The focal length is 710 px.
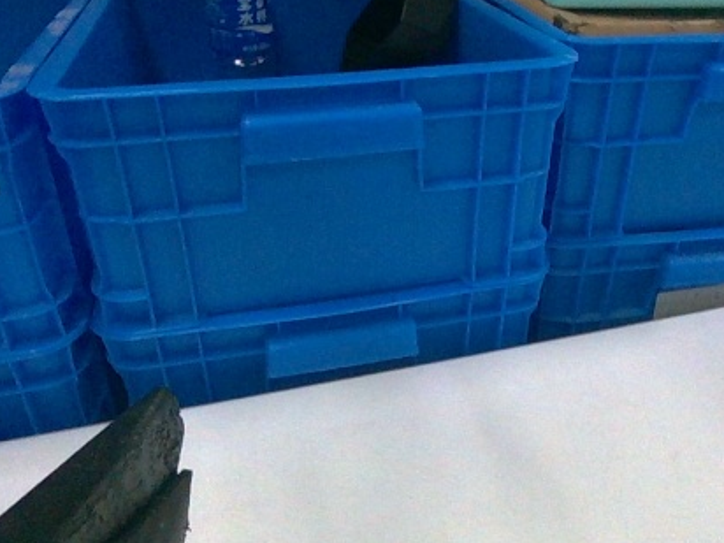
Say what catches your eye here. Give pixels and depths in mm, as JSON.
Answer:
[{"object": "white table", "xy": [506, 484], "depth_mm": 407}]

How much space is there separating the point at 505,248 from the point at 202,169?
0.206 meters

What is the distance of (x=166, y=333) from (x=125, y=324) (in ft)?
0.084

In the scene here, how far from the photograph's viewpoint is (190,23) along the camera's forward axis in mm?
737

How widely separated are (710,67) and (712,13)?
0.117 meters

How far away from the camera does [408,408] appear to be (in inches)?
18.15

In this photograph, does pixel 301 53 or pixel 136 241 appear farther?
pixel 301 53

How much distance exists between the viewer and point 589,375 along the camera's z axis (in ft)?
1.576

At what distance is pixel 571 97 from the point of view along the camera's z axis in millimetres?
481

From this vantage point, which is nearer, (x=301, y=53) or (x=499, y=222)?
(x=499, y=222)

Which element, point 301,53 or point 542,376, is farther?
point 301,53

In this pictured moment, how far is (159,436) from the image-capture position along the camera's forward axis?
0.094 metres

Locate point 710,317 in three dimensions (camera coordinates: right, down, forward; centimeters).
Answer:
(27.0, 3.6, 53.2)

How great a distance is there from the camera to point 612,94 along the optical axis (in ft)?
1.563

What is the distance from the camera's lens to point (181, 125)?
0.392 m

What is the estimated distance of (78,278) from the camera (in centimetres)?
45.9

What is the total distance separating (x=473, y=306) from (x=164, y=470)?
419mm

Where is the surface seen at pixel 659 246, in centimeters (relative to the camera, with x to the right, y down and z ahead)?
(23.7, -1.9, 54.9)
